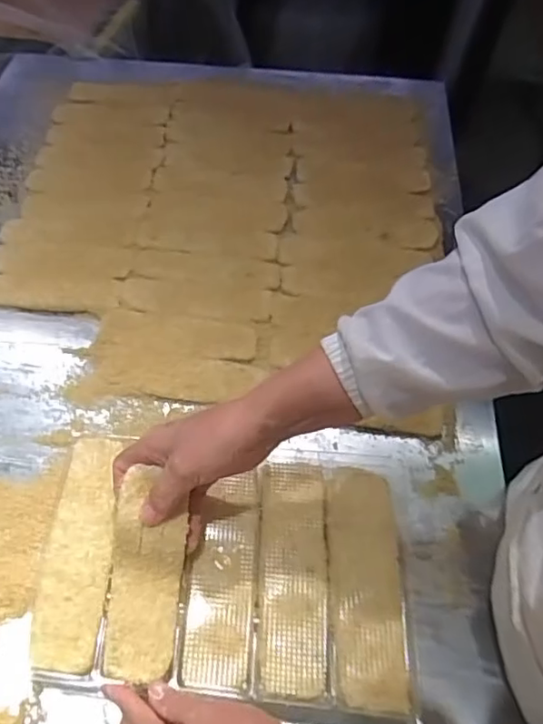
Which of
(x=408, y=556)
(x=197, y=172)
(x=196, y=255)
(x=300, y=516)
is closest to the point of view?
(x=300, y=516)

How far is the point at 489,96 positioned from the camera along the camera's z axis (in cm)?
116.3

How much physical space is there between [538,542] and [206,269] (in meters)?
0.499

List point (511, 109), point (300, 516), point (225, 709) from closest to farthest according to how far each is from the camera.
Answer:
point (225, 709) < point (300, 516) < point (511, 109)

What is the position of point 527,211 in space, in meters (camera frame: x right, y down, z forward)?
(0.151, -0.092, 0.367)

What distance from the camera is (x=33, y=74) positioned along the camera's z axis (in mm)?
958

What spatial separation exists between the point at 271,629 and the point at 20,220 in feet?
2.048

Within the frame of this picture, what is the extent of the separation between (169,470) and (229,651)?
0.500 feet

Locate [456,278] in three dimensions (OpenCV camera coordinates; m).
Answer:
(0.122, -0.059, 0.408)

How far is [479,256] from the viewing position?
39.2 centimetres

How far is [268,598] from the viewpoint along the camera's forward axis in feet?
1.583

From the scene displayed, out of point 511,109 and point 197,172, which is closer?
point 197,172

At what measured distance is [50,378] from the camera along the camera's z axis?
655 mm

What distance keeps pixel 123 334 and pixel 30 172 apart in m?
0.359

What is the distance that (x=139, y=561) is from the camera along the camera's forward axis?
1.529 feet

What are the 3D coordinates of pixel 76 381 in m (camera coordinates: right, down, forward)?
(-0.230, 0.022, 0.646)

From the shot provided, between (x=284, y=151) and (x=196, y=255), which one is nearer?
(x=196, y=255)

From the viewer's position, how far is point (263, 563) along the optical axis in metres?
0.498

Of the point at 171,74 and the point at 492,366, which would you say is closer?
the point at 492,366

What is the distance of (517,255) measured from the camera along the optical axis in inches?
14.28

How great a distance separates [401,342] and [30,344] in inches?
18.25

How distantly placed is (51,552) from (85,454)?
92 mm

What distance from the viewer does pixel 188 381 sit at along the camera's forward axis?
0.646 m
